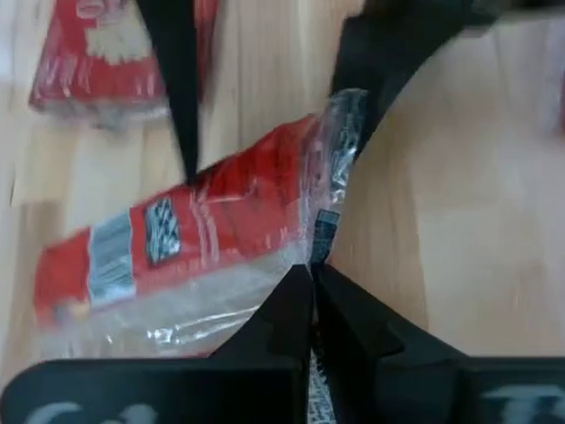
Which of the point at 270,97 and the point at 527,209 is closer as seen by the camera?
the point at 527,209

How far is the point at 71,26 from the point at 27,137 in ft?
0.24

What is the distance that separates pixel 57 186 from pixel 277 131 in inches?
5.89

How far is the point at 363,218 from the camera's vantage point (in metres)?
0.17

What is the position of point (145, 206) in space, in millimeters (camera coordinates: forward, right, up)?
(154, -56, 2)

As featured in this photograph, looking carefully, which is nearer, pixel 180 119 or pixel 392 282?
pixel 180 119

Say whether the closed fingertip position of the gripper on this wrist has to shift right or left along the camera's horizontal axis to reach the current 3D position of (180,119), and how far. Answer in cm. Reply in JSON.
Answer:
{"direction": "left", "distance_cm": 4.2}

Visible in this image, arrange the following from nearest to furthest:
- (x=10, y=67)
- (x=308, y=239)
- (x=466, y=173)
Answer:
(x=308, y=239) < (x=466, y=173) < (x=10, y=67)

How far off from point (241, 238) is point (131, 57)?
138 millimetres

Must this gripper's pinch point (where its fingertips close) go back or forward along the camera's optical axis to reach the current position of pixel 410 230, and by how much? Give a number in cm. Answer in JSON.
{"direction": "forward", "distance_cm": 5.1}

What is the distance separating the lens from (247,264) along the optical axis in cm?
13.0

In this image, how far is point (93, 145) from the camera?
0.22 metres

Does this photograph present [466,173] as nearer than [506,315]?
No

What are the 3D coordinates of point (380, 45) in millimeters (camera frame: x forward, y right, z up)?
(131, 34, 57)

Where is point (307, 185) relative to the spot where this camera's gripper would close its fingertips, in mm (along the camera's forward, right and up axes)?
(13, 0, 29)

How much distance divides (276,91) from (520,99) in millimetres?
112

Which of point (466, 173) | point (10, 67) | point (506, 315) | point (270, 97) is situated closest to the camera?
point (506, 315)

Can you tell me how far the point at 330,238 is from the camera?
118mm

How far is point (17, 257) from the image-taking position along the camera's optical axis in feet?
0.68

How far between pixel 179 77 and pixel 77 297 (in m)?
0.11

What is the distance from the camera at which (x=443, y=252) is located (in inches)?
6.07

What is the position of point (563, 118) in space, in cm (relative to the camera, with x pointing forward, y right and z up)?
(15.4, 11.3, 3.8)

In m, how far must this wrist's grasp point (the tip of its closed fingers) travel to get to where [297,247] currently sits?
0.01

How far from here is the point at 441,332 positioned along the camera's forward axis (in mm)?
145

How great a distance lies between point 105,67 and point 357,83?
5.70 inches

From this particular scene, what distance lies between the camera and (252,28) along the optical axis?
21.4cm

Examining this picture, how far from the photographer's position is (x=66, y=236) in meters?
0.20
